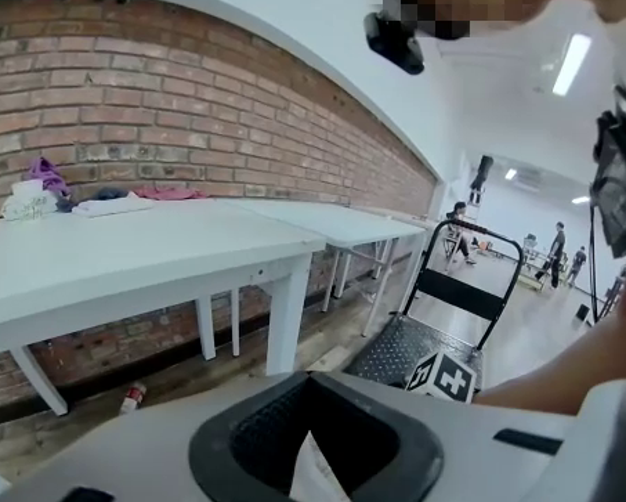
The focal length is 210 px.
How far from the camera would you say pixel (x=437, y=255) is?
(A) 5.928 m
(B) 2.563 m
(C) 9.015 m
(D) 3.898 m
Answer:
D
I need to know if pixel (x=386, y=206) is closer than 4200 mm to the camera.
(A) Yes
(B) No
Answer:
A
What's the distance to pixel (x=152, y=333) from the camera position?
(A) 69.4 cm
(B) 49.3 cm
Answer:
A
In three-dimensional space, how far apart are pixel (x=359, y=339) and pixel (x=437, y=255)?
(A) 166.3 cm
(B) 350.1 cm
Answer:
B
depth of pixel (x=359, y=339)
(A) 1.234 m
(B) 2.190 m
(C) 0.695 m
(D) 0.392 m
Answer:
A
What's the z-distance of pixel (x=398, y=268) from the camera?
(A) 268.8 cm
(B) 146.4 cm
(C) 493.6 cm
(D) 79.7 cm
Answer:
A
